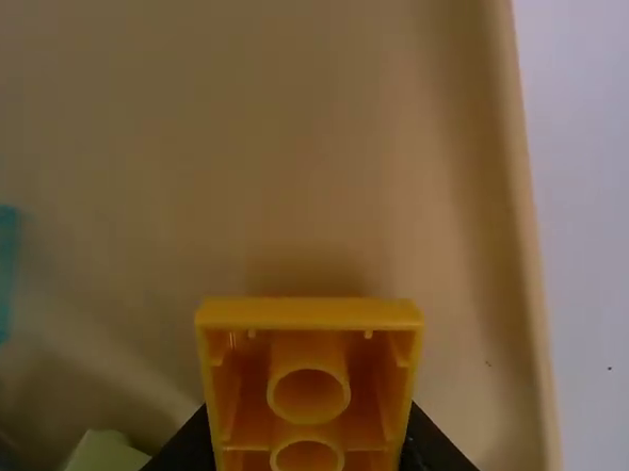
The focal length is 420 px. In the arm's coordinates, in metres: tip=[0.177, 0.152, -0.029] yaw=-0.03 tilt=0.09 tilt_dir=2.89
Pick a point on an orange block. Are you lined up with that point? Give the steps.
Orange block: at (309, 377)
Going straight down, the gripper lands at: (307, 410)
Offset right in the image ≈ 0.001 m
Offset up in the image ≈ 0.024 m
Image right, in the arm's axes = (cos(yaw), sin(yaw)) = (cos(-0.03), sin(-0.03)) = (1.000, -0.030)
Image up, in the arm's axes = (-sin(yaw), cos(yaw)) = (0.030, 1.000)
Move = offset right × image right + offset up × image up = 0.001 × (1.000, -0.030) + 0.024 × (0.030, 1.000) = (0.002, 0.024) m
Goal = tip + move = (0.177, 0.152) + (0.002, 0.024) = (0.179, 0.176) m
Length of the move = √(0.002² + 0.024²) = 0.024 m
Lined up (within 0.02 m)? 0.024 ≥ 0.02, so no
